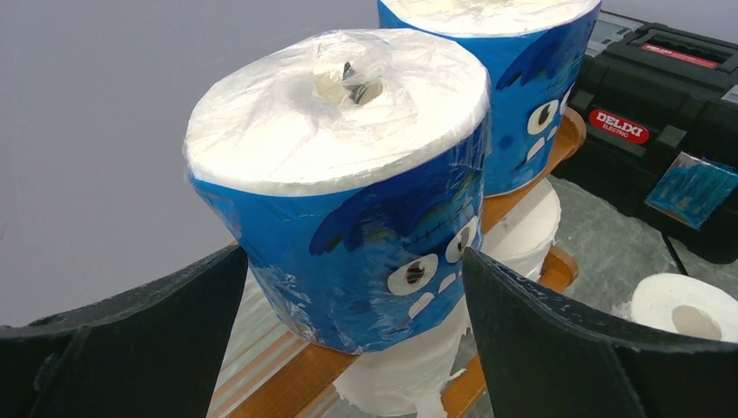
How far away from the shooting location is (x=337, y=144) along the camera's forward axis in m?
0.110

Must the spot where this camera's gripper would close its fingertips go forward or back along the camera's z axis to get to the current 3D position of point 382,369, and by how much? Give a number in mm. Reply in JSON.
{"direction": "forward", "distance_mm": 57}

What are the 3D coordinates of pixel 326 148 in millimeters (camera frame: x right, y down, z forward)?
(-12, -18, 109)

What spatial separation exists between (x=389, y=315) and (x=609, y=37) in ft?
1.976

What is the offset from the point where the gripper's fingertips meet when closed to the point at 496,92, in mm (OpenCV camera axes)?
(65, -72, 23)

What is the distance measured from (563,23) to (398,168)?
0.376 feet

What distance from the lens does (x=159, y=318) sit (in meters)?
0.088

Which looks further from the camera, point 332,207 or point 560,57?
point 560,57

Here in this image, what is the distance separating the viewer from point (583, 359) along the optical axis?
0.066 meters

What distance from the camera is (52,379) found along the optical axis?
0.059 metres

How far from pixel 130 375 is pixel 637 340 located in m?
0.096

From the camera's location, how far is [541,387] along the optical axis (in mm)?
82

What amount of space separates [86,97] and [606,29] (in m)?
0.673

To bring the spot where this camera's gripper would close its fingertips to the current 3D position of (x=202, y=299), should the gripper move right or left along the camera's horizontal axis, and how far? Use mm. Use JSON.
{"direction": "left", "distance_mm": 43}

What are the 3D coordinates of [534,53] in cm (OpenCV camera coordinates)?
(7.2, -6.8, 16.2)

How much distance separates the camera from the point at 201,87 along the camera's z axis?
39.2 cm

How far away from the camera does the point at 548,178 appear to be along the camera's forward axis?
649mm

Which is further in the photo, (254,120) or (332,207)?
(254,120)

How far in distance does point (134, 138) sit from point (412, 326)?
361 mm

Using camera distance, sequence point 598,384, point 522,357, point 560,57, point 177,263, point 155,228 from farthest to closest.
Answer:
point 177,263, point 155,228, point 560,57, point 522,357, point 598,384

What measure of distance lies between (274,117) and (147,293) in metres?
0.065

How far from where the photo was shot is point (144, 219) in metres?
0.438

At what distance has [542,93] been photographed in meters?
0.181

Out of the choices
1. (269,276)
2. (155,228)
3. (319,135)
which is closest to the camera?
(319,135)

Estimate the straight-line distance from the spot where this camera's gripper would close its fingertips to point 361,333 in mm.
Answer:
33

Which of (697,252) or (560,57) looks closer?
(560,57)

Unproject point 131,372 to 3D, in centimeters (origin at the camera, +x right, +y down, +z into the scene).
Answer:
(-5.0, 3.4, 7.8)
